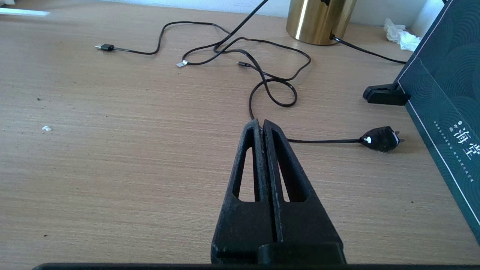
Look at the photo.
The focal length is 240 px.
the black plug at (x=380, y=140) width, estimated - 3.4 centimeters
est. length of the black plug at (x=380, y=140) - 4.9 centimeters
